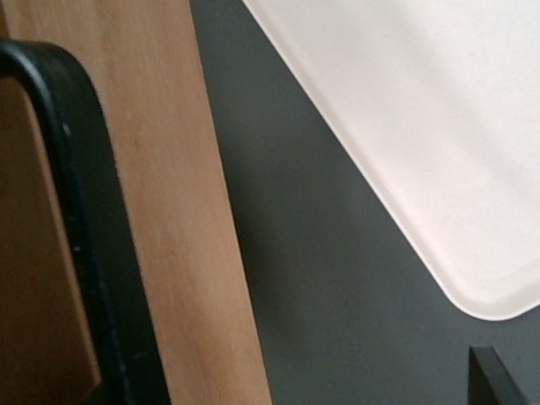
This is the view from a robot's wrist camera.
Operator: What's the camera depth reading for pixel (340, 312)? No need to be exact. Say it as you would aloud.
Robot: forty centimetres
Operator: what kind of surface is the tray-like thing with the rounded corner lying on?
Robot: a plain, dark grey flat surface
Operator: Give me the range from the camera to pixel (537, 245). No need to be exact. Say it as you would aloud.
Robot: thirty-two centimetres
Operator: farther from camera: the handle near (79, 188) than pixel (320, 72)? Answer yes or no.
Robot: no
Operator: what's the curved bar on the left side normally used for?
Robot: it looks like a handle, which is for gripping to pull something open.
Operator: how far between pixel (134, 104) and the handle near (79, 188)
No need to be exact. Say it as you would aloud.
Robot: nine centimetres
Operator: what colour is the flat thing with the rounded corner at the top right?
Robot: white, slightly pinkish
